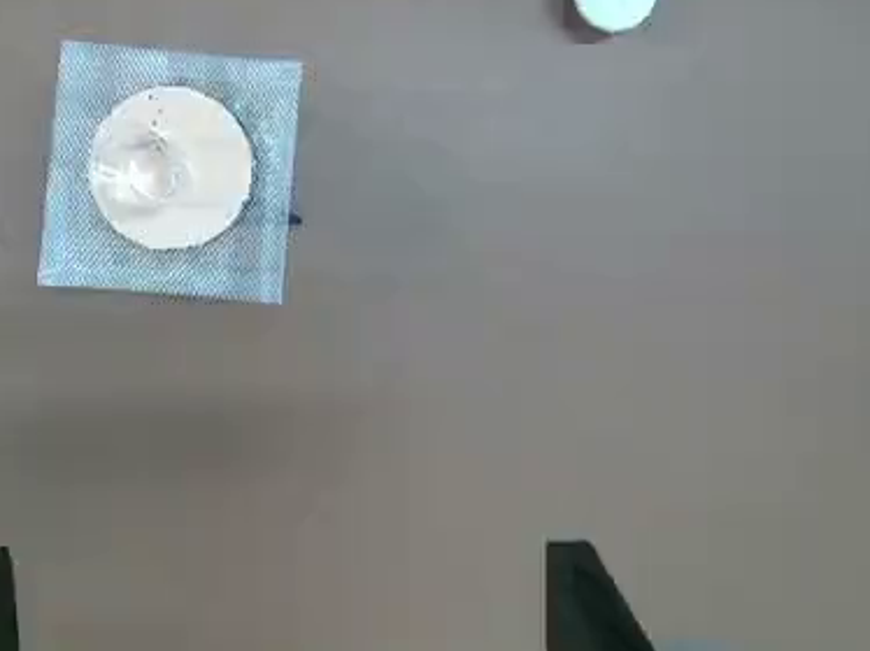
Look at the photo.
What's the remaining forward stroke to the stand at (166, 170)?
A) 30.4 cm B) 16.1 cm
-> A) 30.4 cm
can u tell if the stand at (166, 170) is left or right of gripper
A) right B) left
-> B) left
